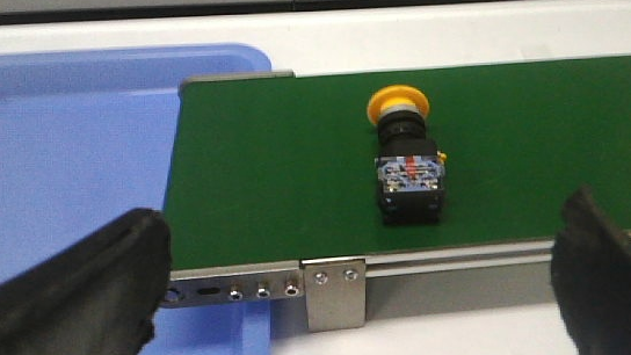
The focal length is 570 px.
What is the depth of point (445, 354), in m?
0.339
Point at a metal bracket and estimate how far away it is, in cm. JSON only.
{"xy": [336, 281], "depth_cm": 31.0}
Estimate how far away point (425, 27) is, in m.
0.568
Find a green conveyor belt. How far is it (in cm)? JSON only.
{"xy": [272, 182], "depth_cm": 33.8}
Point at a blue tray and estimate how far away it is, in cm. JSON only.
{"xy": [86, 118], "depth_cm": 46.5}
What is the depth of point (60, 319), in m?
0.074
